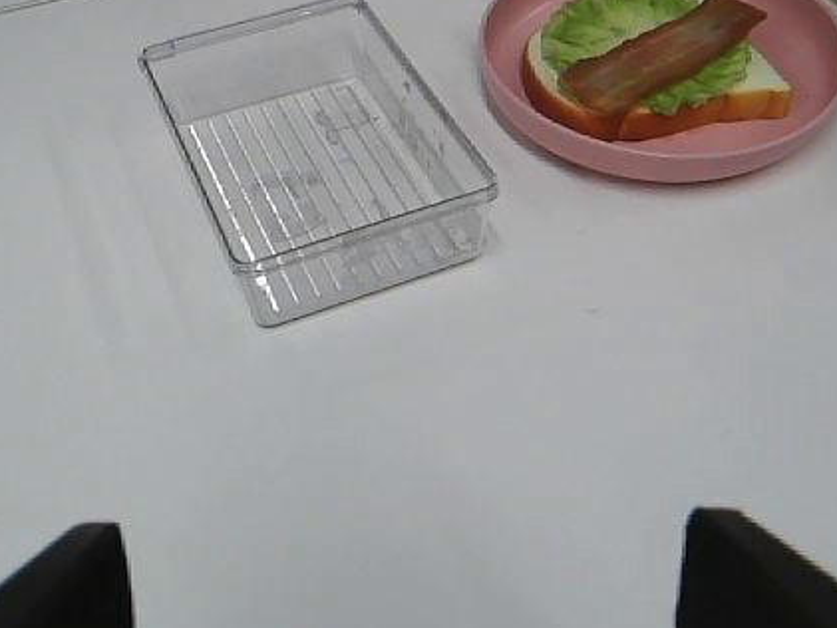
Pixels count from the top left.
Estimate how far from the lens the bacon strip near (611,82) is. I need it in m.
0.541
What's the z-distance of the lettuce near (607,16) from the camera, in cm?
58.8
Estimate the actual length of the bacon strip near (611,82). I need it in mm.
122
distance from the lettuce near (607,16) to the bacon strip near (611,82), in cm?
7.0
